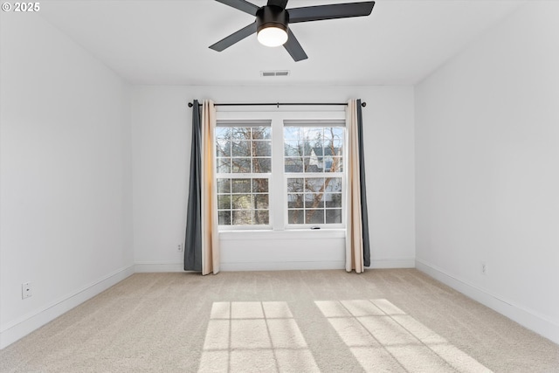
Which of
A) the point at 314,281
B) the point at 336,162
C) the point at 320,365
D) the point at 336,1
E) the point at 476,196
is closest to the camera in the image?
the point at 320,365

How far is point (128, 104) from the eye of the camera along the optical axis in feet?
14.0

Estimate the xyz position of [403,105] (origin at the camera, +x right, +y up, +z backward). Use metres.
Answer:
(1.71, 1.12, -4.46)

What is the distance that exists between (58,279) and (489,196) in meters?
3.94

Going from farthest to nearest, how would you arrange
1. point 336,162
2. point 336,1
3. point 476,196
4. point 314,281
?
point 336,162
point 314,281
point 476,196
point 336,1

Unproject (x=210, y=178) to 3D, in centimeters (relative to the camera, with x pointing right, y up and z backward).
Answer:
(-91, 10, -426)

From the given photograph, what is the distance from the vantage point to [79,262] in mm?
3133

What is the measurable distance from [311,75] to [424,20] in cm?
153

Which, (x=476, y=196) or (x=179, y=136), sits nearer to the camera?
(x=476, y=196)

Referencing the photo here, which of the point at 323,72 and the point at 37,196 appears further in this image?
the point at 323,72

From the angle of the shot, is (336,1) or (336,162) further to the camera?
(336,162)

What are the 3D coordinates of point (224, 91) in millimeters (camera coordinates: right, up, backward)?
(-756, 1297, -4402)

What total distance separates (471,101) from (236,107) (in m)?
2.78

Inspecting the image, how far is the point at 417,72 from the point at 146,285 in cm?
413

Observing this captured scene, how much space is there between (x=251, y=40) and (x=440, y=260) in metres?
3.22

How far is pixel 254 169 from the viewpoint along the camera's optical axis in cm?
452

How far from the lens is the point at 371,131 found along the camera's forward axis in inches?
175

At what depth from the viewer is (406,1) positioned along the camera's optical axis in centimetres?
247

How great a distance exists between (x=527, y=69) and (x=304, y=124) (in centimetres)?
254

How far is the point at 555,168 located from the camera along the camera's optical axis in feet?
7.55

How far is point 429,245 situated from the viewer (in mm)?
4090

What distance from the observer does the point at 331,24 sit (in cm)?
282

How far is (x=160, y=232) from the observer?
14.3ft
